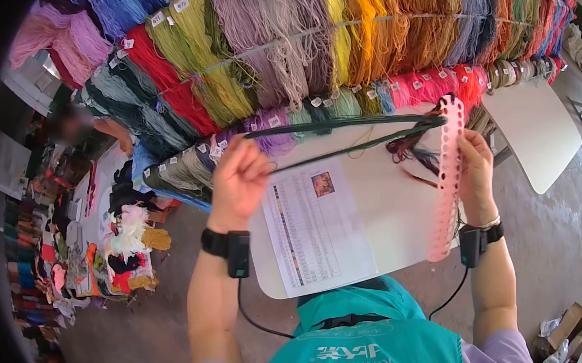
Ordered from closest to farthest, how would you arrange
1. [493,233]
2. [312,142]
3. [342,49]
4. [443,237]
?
[493,233]
[443,237]
[342,49]
[312,142]

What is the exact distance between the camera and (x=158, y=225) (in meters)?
1.865

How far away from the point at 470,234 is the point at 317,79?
0.436m

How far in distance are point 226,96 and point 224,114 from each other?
2.49 inches

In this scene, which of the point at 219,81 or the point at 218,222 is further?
the point at 219,81

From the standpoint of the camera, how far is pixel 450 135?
295 mm

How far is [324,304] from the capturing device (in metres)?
0.428

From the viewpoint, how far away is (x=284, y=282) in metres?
0.470

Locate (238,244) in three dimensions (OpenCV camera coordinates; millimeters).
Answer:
(-72, 83, 285)

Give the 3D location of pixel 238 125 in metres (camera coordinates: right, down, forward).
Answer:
(-0.134, -0.140, 0.536)

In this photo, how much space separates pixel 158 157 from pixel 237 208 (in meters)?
0.407

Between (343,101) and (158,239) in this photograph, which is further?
(158,239)

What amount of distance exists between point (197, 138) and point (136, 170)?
9.53 inches

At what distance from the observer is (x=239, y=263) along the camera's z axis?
0.289 meters

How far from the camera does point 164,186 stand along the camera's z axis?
0.586m

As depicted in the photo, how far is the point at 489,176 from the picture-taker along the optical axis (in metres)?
0.253

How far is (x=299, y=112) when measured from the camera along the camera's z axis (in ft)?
1.669

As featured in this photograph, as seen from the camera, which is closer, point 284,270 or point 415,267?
point 284,270

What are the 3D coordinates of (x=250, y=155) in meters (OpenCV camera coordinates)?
(-0.060, -0.037, 0.321)

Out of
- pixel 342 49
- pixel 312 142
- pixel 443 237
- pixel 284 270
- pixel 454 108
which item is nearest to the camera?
pixel 454 108

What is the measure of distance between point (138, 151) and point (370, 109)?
0.683 meters

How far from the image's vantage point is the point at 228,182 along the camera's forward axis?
31.3 centimetres

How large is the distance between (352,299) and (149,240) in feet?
3.832
